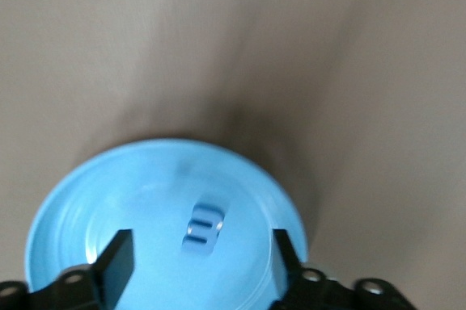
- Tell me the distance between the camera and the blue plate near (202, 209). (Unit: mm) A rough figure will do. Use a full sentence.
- The blue plate sits 229 millimeters from the camera.
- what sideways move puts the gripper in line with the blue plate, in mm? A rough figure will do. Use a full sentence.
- To line the gripper up with the blue plate, it needs to move 4 millimeters left.
